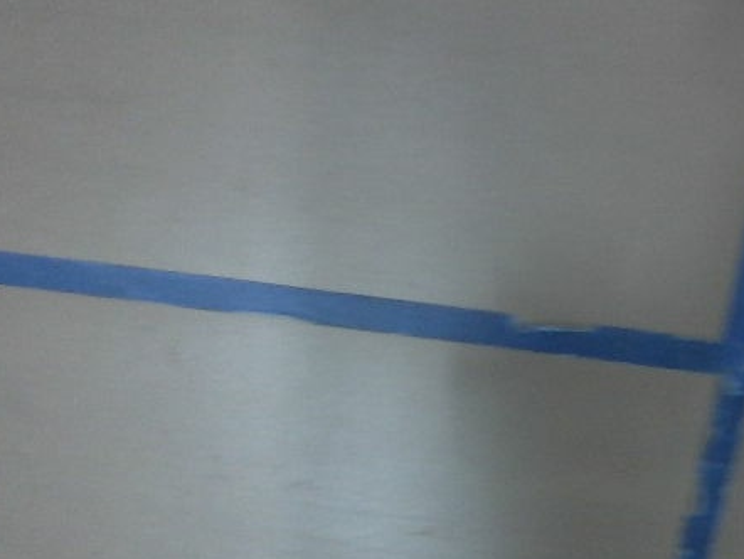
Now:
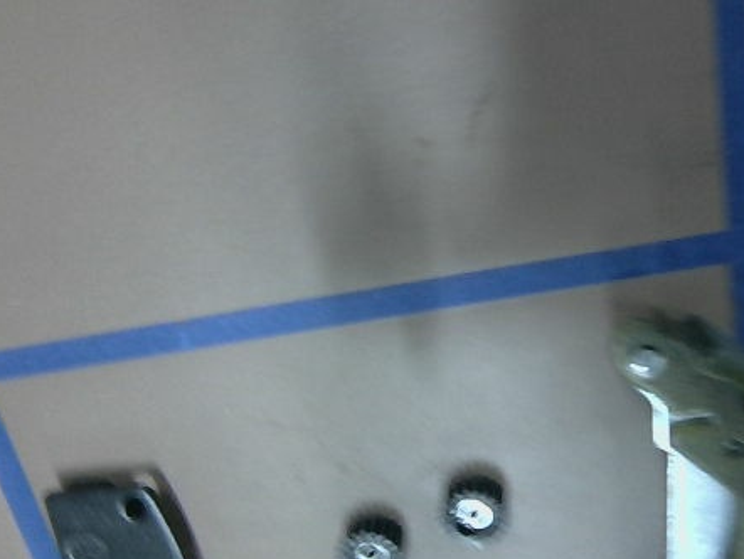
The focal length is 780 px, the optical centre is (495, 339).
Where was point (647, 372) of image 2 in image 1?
out of view
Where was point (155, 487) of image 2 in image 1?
out of view
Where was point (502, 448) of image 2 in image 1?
out of view
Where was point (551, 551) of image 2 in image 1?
out of view
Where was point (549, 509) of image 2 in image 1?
out of view
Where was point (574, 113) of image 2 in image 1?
out of view
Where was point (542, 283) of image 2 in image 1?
out of view
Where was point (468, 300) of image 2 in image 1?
out of view
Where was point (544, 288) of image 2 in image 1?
out of view
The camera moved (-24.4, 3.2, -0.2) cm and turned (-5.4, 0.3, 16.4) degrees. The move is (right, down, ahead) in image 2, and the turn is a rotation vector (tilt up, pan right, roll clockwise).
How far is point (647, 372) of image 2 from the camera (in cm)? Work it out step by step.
In image 1: out of view, so can't triangulate
Depth by eye ≈ 22.2 cm
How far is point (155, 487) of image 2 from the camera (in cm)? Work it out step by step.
In image 1: out of view, so can't triangulate
Depth by eye ≈ 25.8 cm
